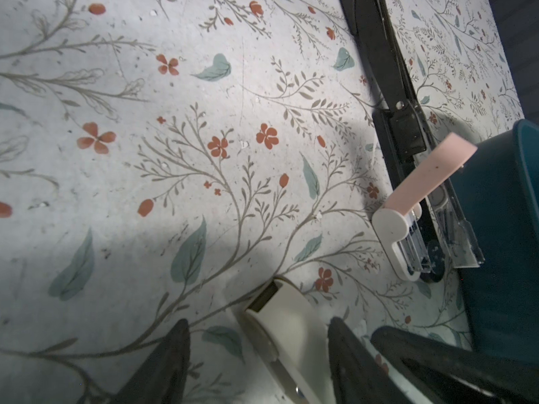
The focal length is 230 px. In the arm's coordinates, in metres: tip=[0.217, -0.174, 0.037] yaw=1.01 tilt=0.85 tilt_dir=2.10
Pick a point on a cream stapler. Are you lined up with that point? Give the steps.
Cream stapler: at (284, 332)
Going straight down, the gripper lands at: (231, 319)
Gap right in the image ~ 0.013 m
Gap up in the image ~ -0.001 m
Image right, in the arm's axes = (cos(yaw), sin(yaw)) = (cos(1.01), sin(1.01)) = (0.532, 0.847)
Image up, in the arm's axes = (-sin(yaw), cos(yaw)) = (-0.847, 0.532)
Move = gap right * image right + gap up * image up = 0.013 * (0.532, 0.847) + (-0.001) * (-0.847, 0.532) = (0.008, 0.010) m
New position = tip + move = (0.217, -0.174) + (0.008, 0.010) = (0.225, -0.164) m
Distance to move = sqrt(0.008**2 + 0.010**2) = 0.013 m
Lined up (within 0.02 m)? 0.013 < 0.02, so yes
